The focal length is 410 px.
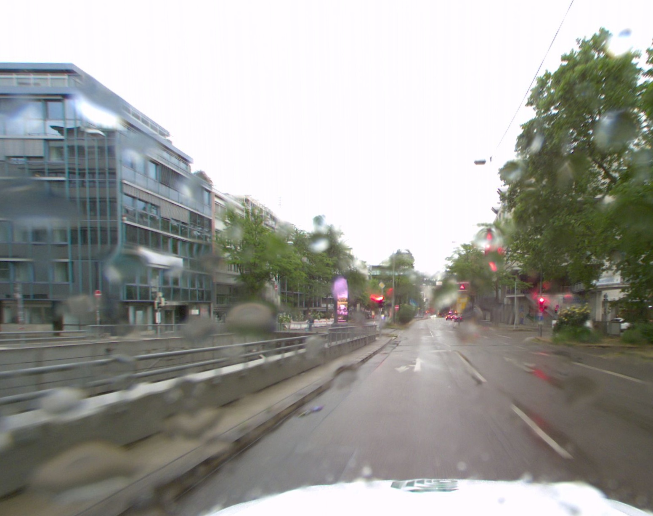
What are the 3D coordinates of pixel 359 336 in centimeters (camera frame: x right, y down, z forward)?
(169, 389, 2054)

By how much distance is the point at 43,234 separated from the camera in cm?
4348

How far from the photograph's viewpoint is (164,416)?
5.49 m

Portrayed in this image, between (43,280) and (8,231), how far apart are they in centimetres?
458

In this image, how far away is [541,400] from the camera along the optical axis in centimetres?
682

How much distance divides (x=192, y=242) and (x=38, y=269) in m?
12.1

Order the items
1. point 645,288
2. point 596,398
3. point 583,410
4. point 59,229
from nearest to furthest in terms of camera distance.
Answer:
point 583,410 → point 596,398 → point 645,288 → point 59,229

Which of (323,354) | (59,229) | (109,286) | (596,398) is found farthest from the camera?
(59,229)

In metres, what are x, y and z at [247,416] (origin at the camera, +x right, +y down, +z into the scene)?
(-1.09, 2.22, 5.89)

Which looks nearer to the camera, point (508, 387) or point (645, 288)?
point (508, 387)

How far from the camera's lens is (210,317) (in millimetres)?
49965

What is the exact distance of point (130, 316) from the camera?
125 ft

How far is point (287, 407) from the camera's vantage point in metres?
6.69

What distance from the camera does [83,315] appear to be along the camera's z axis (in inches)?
1574

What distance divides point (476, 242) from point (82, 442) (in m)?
48.6

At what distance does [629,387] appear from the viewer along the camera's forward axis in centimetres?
774

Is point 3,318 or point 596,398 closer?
point 596,398

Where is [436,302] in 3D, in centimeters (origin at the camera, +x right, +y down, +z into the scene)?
(1596, 628, 5745)

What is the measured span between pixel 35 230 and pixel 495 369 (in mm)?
43620

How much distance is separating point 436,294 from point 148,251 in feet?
118

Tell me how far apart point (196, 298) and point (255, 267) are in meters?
6.76

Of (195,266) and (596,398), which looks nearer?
(596,398)

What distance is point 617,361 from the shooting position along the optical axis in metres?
12.6
